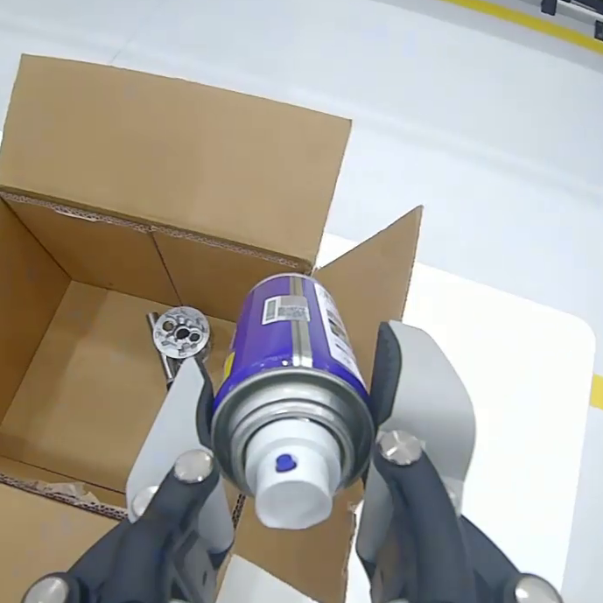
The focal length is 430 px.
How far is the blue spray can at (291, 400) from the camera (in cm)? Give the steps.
True size ≈ 4.0 cm
Edge pixels: (213, 429), (362, 375)
Apparent size = √((362 - 213)² + (429 - 375)²) = 158 px
Distance from the camera = focal length · true size / apparent size = 430 · 4.0 / 158 = 10.9 cm
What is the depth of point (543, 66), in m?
1.674
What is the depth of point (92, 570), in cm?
8.1
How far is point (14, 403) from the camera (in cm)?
47.0
